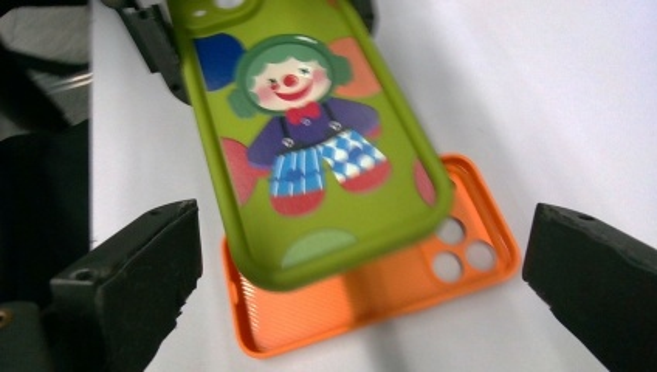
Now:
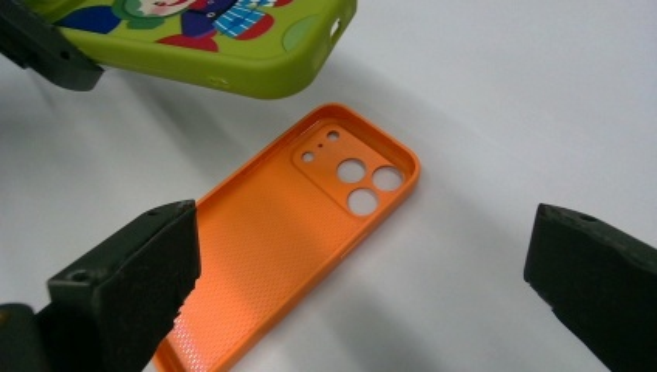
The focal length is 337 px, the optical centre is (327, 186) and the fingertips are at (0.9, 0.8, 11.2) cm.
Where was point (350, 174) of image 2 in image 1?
[448, 233]
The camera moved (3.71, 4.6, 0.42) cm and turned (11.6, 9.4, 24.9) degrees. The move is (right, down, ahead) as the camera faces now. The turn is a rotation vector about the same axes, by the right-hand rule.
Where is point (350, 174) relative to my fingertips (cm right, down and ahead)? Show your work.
In image 1: (448, 233)
Lens distortion: small
Corrected for the turn = (448, 233) rotated by (-11.6, -9.4, -24.9) degrees = (416, 255)
Disparity in y = 255 − 174 = 81 px
Pixels from centre = 255 − 186 = 69 px
Depth = (focal length × move down − pixels from centre × move ahead) / disparity = (337 × 4.6 − 69 × 0.42) / 81 = (1550.2 − 28.98) / 81 = 1521.22 / 81 = 18.8 cm
Right of the camera = (x − centre x) × depth / focal length = (350 − 327) × 18.8 / 337 = 1.3 cm
Down from the camera = (y − centre y) × depth / focal length = (174 − 186) × 18.8 / 337 = -0.7 cm
Offset = (right, down, depth) − fingertips = (1.3, -0.7, 18.8) − (0.9, 0.8, 11.2) = (0.4, -1.5, 7.6) cm
Would the fingertips close on that exact spot? no
